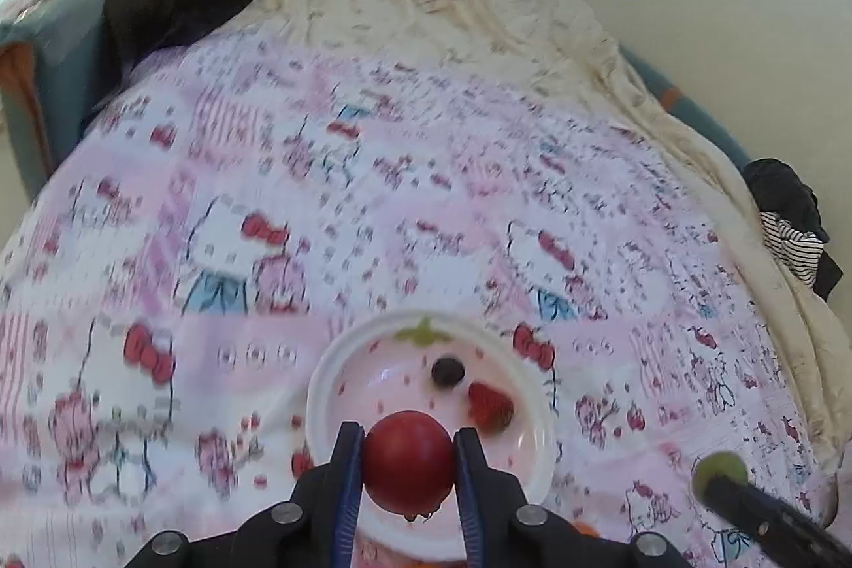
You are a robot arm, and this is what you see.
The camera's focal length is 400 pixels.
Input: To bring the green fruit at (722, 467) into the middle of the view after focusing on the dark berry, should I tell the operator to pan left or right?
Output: right
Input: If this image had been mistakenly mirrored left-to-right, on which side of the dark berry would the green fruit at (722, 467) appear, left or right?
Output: left
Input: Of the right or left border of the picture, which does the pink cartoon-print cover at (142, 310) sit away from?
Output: right
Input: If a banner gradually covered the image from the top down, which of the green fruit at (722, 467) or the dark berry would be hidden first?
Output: the dark berry
